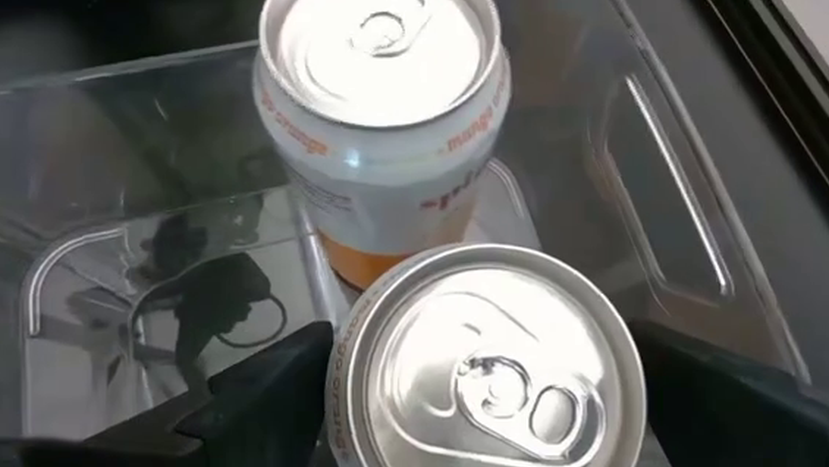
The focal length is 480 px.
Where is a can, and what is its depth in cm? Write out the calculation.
Location: (487, 398)
Endpoints: (327, 380), (643, 380)
Size in the image = 643 - 327 = 316 px
Physical size ≈ 5.8 cm
Depth = focal length × physical size / size in the image = 480 × 5.8 / 316 = 8.8 cm
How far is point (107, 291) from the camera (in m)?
0.200
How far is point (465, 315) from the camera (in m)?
0.089
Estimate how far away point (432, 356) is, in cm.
8.6
